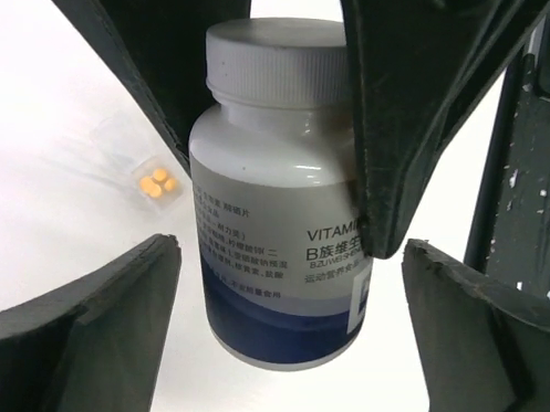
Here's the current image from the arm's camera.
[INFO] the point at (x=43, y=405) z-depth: 7.4 centimeters
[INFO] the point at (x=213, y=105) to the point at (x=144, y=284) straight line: 5.2 centimeters
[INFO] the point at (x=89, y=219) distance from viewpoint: 33.3 centimeters
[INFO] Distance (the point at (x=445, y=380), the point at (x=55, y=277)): 29.5 centimeters
